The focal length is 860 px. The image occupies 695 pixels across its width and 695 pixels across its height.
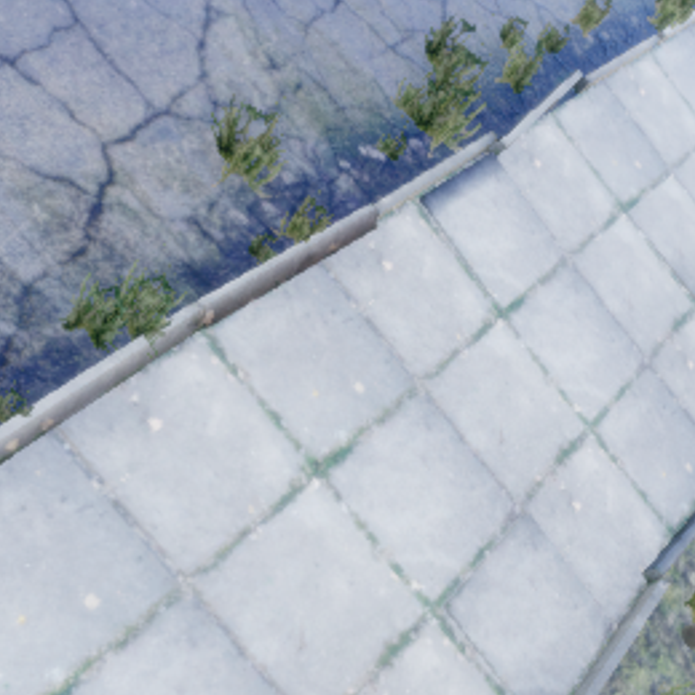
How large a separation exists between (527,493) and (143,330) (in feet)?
8.48

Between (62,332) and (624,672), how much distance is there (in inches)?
152

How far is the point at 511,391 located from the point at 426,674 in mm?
2059

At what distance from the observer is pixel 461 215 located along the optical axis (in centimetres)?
614

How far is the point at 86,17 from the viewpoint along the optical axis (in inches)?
210

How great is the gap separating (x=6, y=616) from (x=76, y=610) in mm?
288

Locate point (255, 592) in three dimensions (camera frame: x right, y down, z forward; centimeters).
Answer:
(-46, 124, 417)

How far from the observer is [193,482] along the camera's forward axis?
4.29m

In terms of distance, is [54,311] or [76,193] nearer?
[54,311]

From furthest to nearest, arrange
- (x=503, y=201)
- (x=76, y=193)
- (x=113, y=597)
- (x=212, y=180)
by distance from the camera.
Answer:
(x=503, y=201) > (x=212, y=180) > (x=76, y=193) > (x=113, y=597)

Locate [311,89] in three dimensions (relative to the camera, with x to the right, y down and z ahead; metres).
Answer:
(-0.23, -1.65, 6.01)

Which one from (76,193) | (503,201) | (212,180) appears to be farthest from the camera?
(503,201)

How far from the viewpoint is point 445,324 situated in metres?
5.66

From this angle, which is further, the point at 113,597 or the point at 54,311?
the point at 54,311

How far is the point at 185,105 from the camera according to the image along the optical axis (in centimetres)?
540

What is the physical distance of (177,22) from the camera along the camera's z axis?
18.6 ft

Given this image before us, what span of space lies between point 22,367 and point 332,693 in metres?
2.19

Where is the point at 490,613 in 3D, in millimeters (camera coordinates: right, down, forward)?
(828, 1549, 4734)

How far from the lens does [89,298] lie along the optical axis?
4.11 metres

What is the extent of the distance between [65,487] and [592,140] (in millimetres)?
5399

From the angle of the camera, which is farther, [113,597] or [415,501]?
[415,501]

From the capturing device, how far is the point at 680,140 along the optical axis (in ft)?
27.0

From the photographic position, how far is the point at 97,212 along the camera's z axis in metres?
4.75
